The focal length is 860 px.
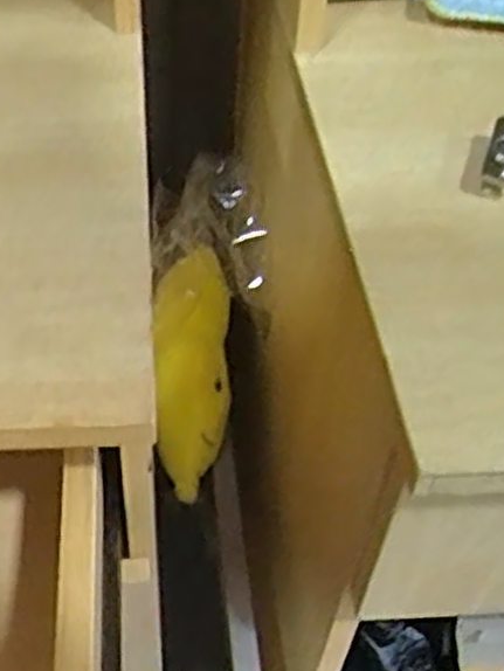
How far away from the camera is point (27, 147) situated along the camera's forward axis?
1.713 feet

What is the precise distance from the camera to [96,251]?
0.460 m

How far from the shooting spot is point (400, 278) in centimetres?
45.4

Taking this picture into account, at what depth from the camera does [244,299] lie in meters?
0.759

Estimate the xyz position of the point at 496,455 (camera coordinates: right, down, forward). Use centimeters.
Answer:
(10.2, 5.2, 37.2)

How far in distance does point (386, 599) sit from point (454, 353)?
15.6 centimetres

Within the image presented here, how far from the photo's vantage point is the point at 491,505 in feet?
1.401

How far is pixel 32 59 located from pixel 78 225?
0.198 m

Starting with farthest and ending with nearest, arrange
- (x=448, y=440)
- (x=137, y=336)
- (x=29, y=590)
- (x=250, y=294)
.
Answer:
(x=250, y=294)
(x=29, y=590)
(x=137, y=336)
(x=448, y=440)

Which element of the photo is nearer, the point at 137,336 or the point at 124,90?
the point at 137,336

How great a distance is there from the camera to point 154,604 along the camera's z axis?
0.604 m

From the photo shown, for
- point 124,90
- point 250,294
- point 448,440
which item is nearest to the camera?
point 448,440

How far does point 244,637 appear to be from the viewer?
62.2 cm

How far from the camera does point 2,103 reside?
22.03 inches

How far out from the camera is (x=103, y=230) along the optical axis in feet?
1.556

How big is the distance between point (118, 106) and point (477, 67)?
0.245 meters

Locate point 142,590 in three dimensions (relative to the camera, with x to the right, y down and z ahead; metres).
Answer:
(-0.079, 0.185, 0.598)

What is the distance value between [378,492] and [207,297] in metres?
0.353

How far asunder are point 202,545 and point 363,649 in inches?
13.00

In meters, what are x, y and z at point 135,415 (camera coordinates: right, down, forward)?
(-0.051, 0.035, 0.373)

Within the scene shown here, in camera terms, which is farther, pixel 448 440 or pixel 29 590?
pixel 29 590

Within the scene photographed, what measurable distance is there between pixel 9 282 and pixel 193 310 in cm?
31.8

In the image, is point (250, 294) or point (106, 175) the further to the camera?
point (250, 294)
